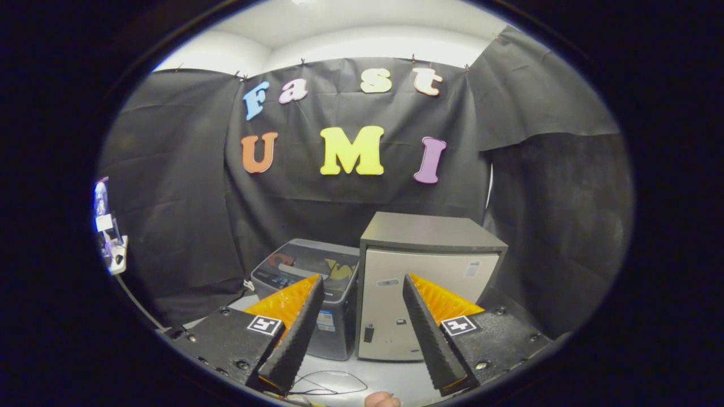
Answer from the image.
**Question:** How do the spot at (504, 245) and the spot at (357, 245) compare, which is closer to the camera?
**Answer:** spot at (504, 245)

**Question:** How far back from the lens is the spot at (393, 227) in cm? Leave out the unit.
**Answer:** 51.4

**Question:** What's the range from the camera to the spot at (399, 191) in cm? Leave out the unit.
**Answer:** 98.2

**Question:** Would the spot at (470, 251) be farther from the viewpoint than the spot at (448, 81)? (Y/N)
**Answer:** N

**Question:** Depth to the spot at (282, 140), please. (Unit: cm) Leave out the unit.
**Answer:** 101.5

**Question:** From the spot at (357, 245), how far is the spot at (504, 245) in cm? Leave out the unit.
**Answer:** 86.1

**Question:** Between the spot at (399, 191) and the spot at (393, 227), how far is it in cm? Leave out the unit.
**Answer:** 50.4

